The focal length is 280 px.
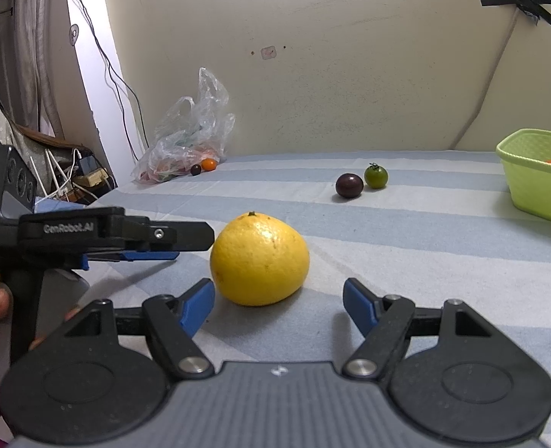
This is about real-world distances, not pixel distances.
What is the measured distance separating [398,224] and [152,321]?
0.212m

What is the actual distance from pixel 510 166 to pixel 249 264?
0.228 metres

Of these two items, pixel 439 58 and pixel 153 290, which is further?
pixel 439 58

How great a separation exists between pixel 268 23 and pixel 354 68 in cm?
19.9

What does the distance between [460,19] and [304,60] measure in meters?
0.300

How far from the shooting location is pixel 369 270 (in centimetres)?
18.8

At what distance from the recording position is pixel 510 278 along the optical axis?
0.133m

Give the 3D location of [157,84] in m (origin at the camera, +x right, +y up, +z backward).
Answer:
(-0.344, 0.401, -0.701)

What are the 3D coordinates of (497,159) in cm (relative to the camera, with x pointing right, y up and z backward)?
(32.3, 9.1, -31.3)

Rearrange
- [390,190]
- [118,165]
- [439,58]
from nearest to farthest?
[390,190] < [439,58] < [118,165]

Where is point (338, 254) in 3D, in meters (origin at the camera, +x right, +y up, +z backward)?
(0.048, -0.024, -0.215)

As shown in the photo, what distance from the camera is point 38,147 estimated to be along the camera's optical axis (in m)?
0.664

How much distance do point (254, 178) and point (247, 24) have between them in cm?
33.8

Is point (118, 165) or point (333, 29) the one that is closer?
point (333, 29)

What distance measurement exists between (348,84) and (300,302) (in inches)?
16.45

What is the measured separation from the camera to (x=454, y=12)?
0.914ft

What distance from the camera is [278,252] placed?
159 mm

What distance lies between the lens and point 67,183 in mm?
724

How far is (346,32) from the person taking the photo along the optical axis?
1.307 feet

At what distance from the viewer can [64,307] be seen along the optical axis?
0.155m

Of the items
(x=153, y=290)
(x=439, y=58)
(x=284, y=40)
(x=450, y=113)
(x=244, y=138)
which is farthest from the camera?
(x=244, y=138)

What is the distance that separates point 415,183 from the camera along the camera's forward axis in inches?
11.55

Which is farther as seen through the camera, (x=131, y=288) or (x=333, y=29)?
(x=333, y=29)
